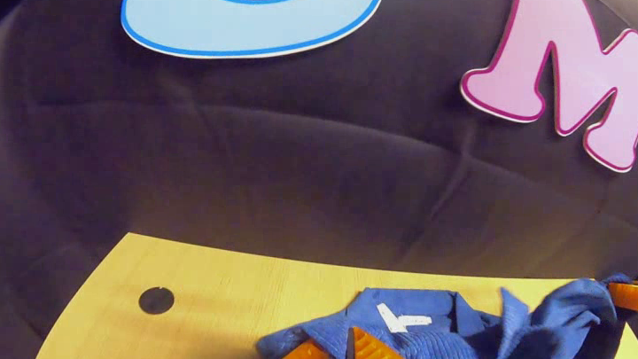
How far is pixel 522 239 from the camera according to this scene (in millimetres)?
395

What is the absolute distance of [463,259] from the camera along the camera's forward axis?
0.44 metres

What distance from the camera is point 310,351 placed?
0.11 meters

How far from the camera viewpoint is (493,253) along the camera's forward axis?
42.2 centimetres

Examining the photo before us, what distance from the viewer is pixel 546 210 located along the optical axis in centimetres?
35.3

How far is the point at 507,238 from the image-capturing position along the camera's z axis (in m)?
0.40

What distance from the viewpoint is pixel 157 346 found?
27.4 centimetres

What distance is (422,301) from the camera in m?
0.40
